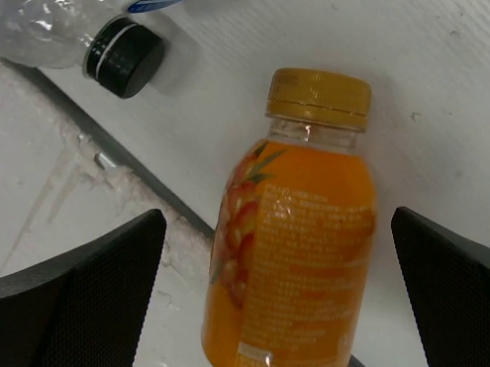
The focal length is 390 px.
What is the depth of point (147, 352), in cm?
24.6
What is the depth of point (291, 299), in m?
0.13
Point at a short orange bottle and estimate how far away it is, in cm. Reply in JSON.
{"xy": [298, 266], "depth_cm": 13.0}
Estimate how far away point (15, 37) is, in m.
0.15
